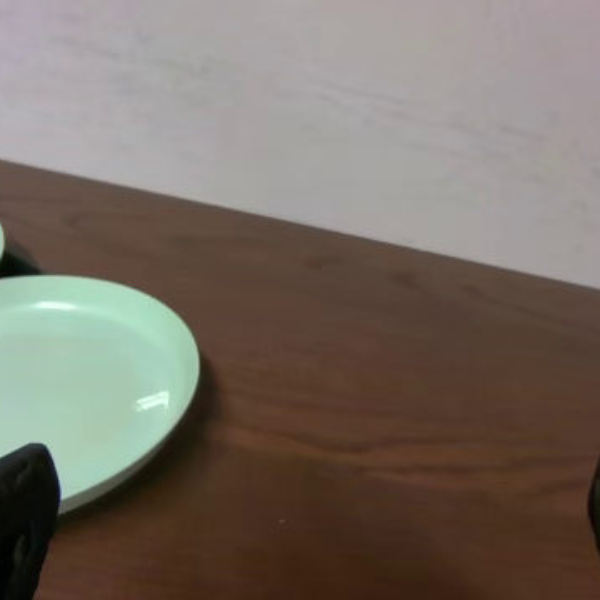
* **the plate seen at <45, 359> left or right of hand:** left
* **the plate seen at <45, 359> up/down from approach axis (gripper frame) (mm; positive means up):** -92
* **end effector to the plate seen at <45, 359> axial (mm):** 199
